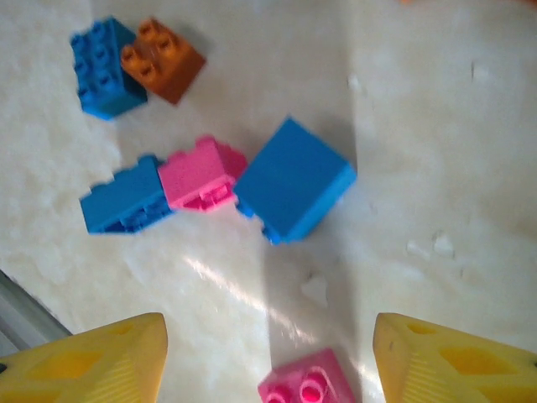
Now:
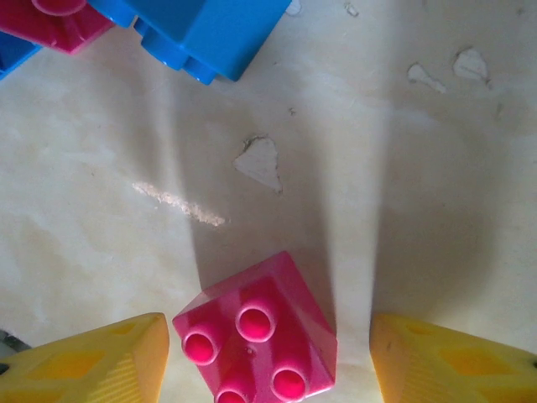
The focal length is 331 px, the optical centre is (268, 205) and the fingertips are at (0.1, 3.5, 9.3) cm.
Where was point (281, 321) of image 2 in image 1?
[326, 394]
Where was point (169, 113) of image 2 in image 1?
[260, 251]
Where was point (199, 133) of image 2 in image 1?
[278, 266]
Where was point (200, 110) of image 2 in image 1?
[281, 253]
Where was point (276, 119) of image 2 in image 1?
[327, 264]
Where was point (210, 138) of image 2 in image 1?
[285, 270]
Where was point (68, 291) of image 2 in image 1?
[180, 360]
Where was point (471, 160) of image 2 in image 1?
[447, 301]
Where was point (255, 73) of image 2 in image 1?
[315, 237]
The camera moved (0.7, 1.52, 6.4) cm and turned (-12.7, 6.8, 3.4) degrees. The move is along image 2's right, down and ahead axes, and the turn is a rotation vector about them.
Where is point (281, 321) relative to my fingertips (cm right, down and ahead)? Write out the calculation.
Same point in image 1: (326, 394)
Lens distortion: small, but the shift is too small to rely on once the turn is undone
Depth: about 7.6 cm
Right of the camera = (x - centre x) * depth / focal length = (281 - 268) * 7.6 / 331 = 0.3 cm
Down from the camera = (y - centre y) * depth / focal length = (321 - 205) * 7.6 / 331 = 2.7 cm
Offset = (right, down, depth) - fingertips = (0.3, 2.7, 7.6) - (0.1, 3.5, 9.3) = (0.2, -0.8, -1.7) cm
If I closed now, would that point be between the fingertips? maybe
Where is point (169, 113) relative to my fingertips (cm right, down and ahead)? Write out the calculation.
Same point in image 1: (260, 251)
Lens distortion: small
Without the rotation = (260, 251) rotated by (12.7, -6.8, -3.4) degrees = (221, 179)
Shift in y = 179 - 113 = 66 px
Pixels from centre = 179 - 205 = -26 px
Depth = (focal length * move down - pixels from centre * move ahead) / shift = (331 * 1.52 - (-26) * 6.4) / 66 = (503.12 - (-166.4)) / 66 = 669.52 / 66 = 10.1 cm
Right of the camera = (x - centre x) * depth / focal length = (169 - 268) * 10.1 / 331 = -3.0 cm
Down from the camera = (y - centre y) * depth / focal length = (113 - 205) * 10.1 / 331 = -2.8 cm
Offset = (right, down, depth) - fingertips = (-3.0, -2.8, 10.1) - (0.1, 3.5, 9.3) = (-3.1, -6.3, 0.8) cm
If I closed now, would that point be between the fingertips? no
